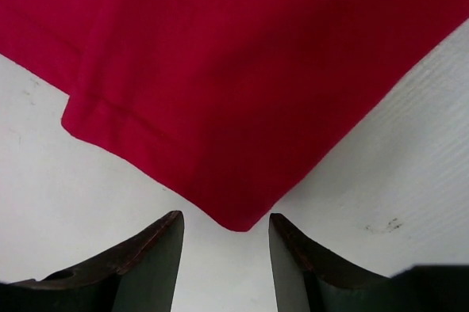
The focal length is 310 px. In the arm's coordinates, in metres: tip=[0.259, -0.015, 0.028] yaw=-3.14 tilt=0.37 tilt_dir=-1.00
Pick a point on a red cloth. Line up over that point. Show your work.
Red cloth: pixel (223, 90)
Where the gripper would land: (228, 211)
Gap right in the picture: about -0.002 m
Gap up in the picture: about 0.059 m
Picture right, in the arm's axes = (cos(yaw), sin(yaw)) = (cos(-3.14), sin(-3.14)) = (-1.000, -0.002)
Picture up, in the arm's axes = (-sin(yaw), cos(yaw)) = (0.002, -1.000)
Move = gap right * picture right + gap up * picture up = -0.002 * (-1.000, -0.002) + 0.059 * (0.002, -1.000) = (0.002, -0.059) m
Target = tip + move = (0.259, -0.015) + (0.002, -0.059) = (0.261, -0.074) m
Length of the move = sqrt(0.002^2 + (-0.059)^2) = 0.059 m
Lined up already (within 0.02 m)? 0.059 >= 0.02, so no
